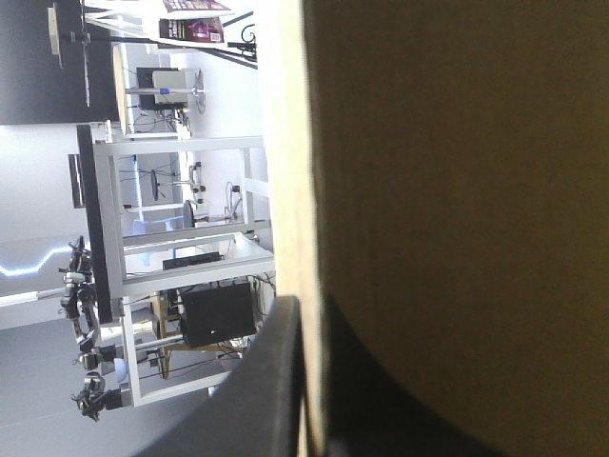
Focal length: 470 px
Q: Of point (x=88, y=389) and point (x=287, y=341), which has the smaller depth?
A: Checking point (x=88, y=389) against point (x=287, y=341), the one with less depth is point (x=287, y=341).
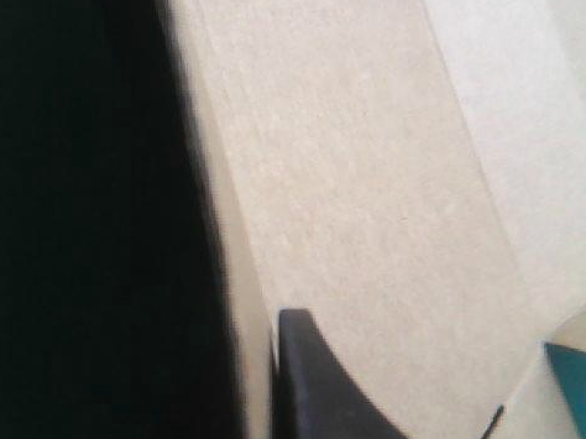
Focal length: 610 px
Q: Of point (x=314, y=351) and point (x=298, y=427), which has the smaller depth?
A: Checking point (x=314, y=351) against point (x=298, y=427), the one with less depth is point (x=298, y=427).
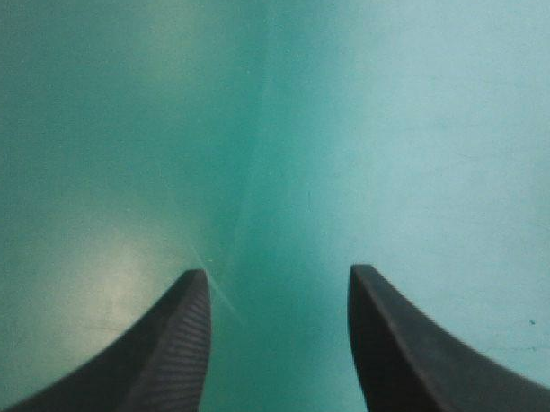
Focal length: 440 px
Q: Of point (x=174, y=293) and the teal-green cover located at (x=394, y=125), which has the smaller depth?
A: Checking point (x=174, y=293) against the teal-green cover located at (x=394, y=125), the one with less depth is point (x=174, y=293).
